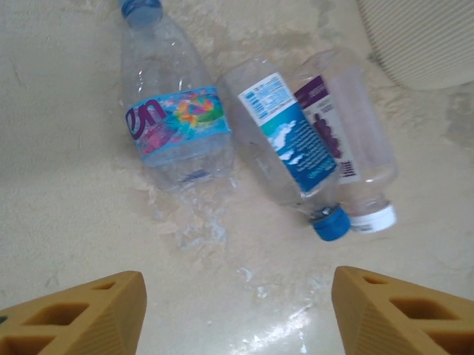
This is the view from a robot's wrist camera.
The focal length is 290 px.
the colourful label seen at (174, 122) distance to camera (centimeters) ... 19.3
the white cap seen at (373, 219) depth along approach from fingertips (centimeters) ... 13.4
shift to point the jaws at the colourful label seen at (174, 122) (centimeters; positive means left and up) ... +4.2, +1.9
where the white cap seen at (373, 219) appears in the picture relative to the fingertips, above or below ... above
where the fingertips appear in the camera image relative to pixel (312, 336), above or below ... above
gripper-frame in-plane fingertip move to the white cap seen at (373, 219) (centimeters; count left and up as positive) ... -11.6, -6.8
